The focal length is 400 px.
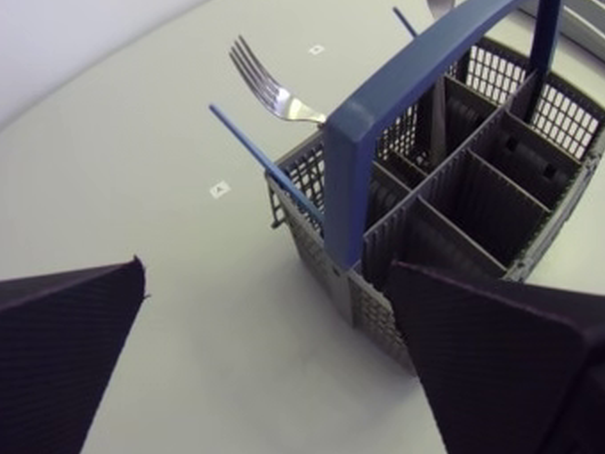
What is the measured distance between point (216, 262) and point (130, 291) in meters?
0.262

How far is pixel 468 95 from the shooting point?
270 mm

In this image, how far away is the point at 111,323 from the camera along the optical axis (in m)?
0.083

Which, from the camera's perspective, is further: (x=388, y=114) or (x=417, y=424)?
(x=417, y=424)

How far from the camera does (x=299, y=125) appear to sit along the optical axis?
42.1cm

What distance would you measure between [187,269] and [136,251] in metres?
0.061

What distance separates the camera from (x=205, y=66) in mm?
500

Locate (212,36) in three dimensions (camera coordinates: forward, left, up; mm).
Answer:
(537, 131, 279)

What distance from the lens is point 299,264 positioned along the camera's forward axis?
341 millimetres

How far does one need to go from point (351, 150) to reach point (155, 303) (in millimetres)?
266

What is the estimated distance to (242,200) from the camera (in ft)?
1.256

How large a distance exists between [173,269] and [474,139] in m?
0.272

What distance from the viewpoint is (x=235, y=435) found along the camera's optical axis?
10.85 inches

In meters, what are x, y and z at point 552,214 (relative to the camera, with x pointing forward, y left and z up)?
(0.207, -0.149, 0.002)

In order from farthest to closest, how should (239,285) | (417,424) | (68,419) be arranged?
1. (239,285)
2. (417,424)
3. (68,419)

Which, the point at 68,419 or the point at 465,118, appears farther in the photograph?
the point at 465,118

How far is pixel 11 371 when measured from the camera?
0.162 feet

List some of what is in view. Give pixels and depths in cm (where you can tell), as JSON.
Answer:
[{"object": "basket", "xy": [477, 187], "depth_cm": 25.4}, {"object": "fork", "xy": [267, 77]}]
